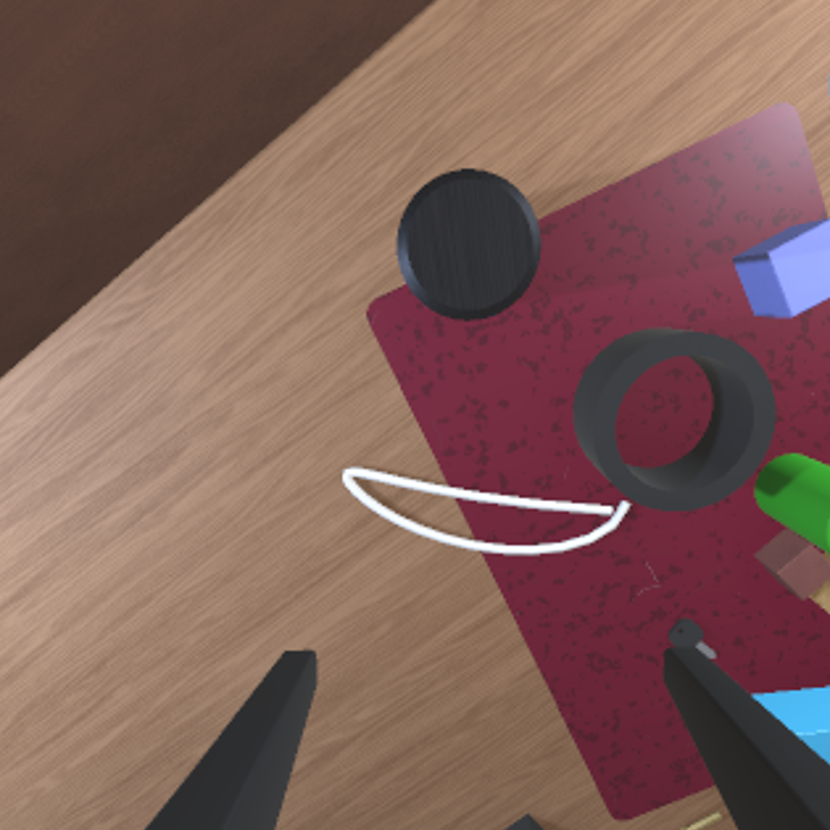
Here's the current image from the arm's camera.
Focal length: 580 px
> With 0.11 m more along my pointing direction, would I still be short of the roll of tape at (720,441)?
Yes.
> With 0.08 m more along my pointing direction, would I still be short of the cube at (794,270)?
Yes.
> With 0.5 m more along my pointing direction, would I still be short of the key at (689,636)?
No.
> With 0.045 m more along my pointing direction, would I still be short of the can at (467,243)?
Yes.
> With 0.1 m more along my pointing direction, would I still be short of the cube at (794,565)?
Yes.
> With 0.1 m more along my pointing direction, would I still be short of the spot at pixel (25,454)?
Yes.
